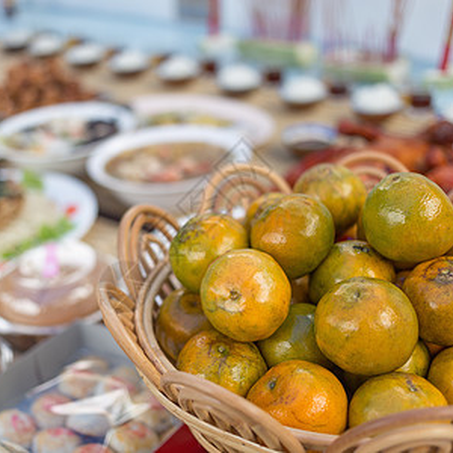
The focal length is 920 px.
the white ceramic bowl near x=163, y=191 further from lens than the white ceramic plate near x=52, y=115 no
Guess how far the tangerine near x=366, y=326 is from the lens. 25.8 inches
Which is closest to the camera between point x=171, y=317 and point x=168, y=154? point x=171, y=317
